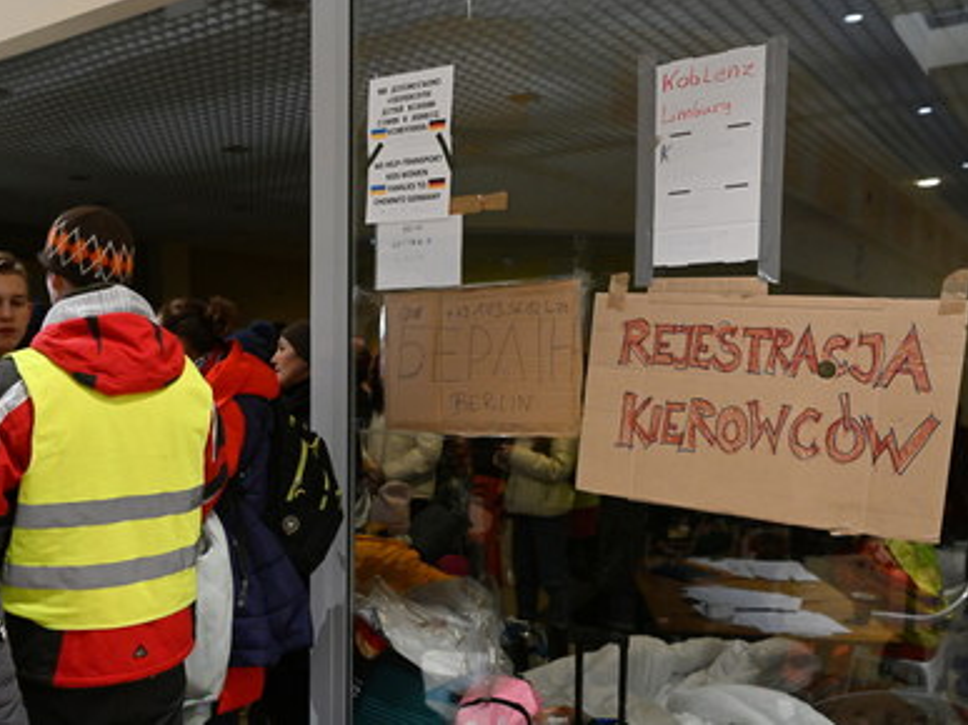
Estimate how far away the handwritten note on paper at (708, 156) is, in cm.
141.4
